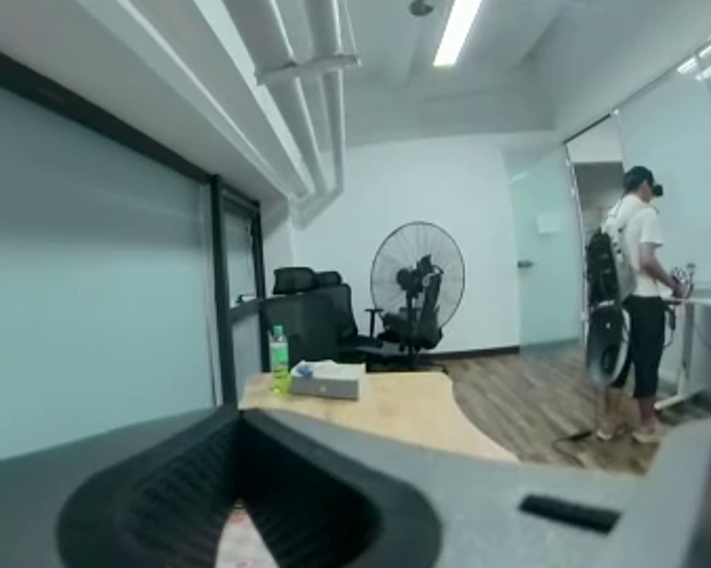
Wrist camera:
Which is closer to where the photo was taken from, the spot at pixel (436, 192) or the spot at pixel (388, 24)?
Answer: spot at pixel (388, 24)
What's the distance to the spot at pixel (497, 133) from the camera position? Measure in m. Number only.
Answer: 3.53
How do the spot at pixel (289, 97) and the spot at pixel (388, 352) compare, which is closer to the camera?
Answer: spot at pixel (289, 97)
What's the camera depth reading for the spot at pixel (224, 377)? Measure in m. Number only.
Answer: 1.71
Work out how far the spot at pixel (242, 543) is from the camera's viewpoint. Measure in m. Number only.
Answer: 0.42
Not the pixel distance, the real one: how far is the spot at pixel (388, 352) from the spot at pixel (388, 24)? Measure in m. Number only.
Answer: 2.90
